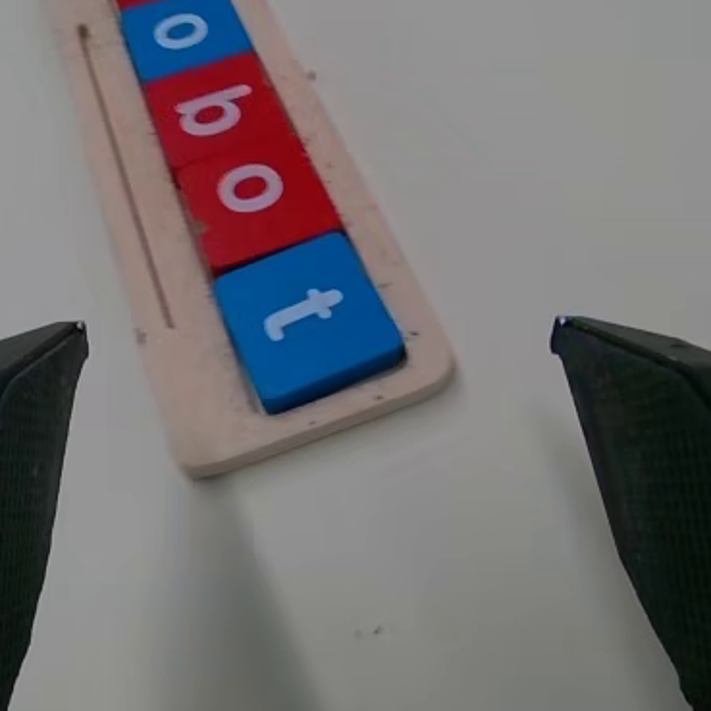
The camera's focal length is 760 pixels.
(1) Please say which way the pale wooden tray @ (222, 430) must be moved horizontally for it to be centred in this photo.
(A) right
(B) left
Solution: A
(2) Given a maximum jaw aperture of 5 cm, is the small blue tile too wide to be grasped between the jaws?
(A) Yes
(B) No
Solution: B
